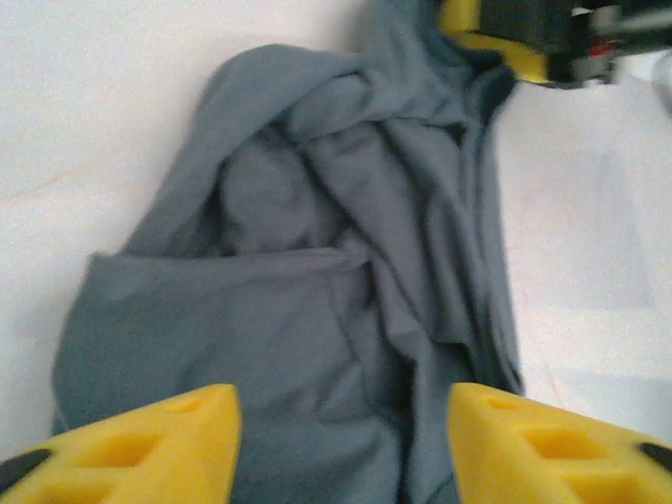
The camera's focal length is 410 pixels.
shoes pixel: no shoes visible
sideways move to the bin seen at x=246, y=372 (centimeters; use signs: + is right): no bin visible
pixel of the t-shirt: x=315, y=294
